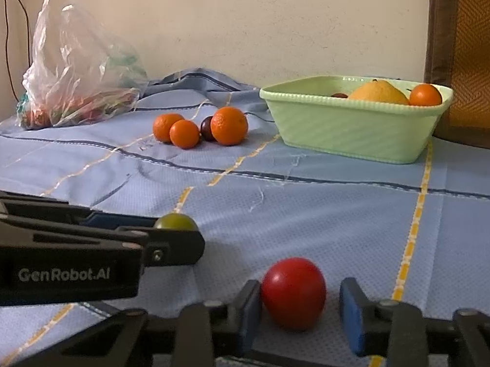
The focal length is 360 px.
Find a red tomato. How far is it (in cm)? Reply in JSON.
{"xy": [294, 293], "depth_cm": 13.1}
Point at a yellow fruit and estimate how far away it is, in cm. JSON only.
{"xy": [379, 91], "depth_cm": 29.6}
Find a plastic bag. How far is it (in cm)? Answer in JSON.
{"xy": [75, 66], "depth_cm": 48.0}
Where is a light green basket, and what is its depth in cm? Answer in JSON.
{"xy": [357, 131], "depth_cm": 30.1}
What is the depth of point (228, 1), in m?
0.501
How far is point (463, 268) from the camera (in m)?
0.182
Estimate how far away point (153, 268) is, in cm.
19.2
